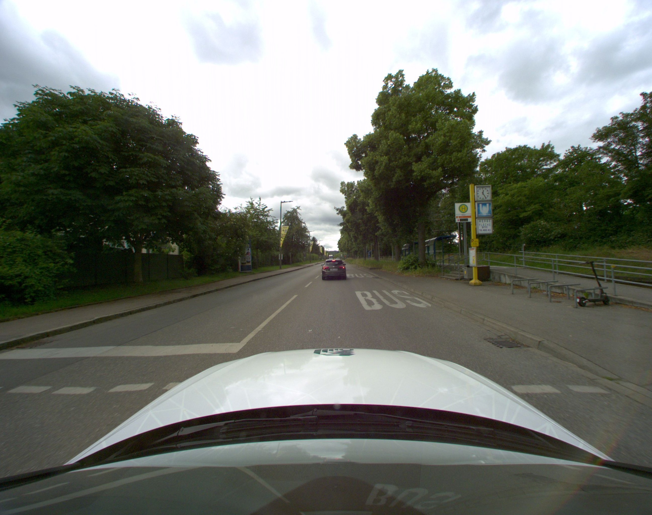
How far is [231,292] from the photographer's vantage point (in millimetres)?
12715

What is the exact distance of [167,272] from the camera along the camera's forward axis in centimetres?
1860

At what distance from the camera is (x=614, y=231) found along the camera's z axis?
62.9ft

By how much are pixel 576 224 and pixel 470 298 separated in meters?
22.7

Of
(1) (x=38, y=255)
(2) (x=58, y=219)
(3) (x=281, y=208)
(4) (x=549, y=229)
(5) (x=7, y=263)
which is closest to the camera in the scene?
(5) (x=7, y=263)

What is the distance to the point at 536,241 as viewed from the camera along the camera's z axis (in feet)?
82.7

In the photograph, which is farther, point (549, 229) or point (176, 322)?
point (549, 229)

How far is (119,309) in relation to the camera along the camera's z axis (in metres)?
8.07

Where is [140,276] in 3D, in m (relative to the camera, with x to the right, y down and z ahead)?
(-10.96, 1.16, 14.09)

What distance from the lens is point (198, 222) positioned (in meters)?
13.1

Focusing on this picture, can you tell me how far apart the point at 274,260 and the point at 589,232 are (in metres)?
43.2

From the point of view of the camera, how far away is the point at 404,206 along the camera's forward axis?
64.5ft

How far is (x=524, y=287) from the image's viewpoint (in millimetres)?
10173

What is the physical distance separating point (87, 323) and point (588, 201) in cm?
3283

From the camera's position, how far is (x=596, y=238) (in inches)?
801

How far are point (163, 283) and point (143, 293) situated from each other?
367 cm

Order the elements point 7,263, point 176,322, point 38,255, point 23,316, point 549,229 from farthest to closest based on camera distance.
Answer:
point 549,229 → point 38,255 → point 7,263 → point 23,316 → point 176,322

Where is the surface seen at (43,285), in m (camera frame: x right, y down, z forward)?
(-9.63, 0.96, 8.18)

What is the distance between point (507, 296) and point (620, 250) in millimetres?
17408

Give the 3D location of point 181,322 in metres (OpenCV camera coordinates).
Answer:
(-4.03, 1.76, 6.60)

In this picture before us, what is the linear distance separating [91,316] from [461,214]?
14461 millimetres

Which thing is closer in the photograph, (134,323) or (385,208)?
(134,323)

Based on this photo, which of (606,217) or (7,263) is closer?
(7,263)
